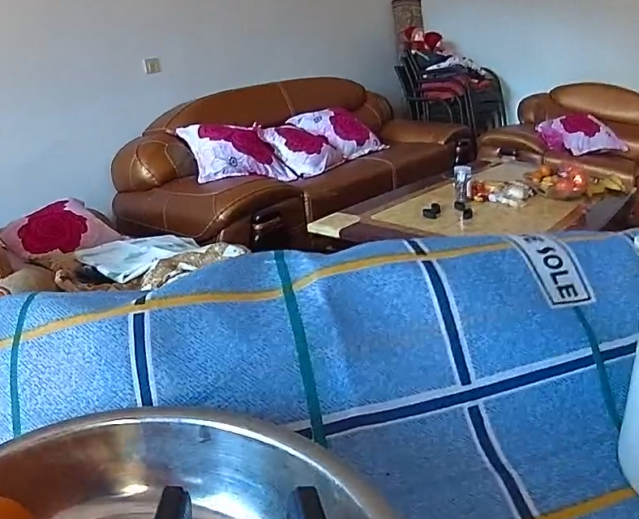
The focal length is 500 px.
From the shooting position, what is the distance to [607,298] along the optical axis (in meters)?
0.26

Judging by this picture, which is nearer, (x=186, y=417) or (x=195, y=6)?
(x=186, y=417)

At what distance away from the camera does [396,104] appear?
4.06 meters

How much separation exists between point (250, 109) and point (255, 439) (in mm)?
2783

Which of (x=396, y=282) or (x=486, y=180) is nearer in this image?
(x=396, y=282)

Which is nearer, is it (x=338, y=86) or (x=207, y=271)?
(x=207, y=271)

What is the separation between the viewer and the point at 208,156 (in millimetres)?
2276

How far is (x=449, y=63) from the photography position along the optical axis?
3.55 m

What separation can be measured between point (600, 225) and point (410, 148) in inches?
65.36

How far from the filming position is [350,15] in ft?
12.02

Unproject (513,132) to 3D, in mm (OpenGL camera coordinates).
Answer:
(1304, 893, -3106)

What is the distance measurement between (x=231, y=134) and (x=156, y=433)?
230.5cm

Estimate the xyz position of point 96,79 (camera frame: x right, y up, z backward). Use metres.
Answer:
(-1.105, 1.012, -2.338)

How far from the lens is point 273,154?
2409 millimetres

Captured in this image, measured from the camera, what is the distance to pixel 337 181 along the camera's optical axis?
240.0 cm

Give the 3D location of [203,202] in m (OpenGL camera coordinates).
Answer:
(-0.469, 0.244, -2.016)

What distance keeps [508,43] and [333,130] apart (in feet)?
6.50

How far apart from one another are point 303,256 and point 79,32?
2586 millimetres

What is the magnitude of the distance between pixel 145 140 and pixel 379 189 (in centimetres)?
121.6

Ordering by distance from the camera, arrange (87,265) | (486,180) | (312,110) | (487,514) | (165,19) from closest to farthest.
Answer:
(487,514), (87,265), (486,180), (165,19), (312,110)

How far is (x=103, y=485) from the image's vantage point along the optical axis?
0.19 meters

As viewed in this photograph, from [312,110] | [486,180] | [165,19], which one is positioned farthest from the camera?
[312,110]

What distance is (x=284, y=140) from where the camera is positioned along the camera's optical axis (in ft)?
8.22
